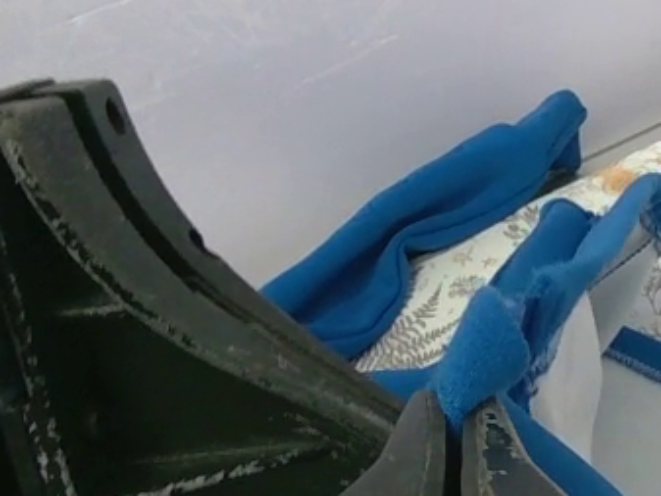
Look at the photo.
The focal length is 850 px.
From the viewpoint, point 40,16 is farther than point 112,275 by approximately 43.3 cm.
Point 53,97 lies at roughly 17.0 cm from the camera.
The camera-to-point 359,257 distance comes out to 56.1 cm.
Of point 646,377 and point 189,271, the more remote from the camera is point 646,377.
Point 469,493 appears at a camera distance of 9.4 cm.
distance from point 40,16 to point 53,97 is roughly 45.3 cm
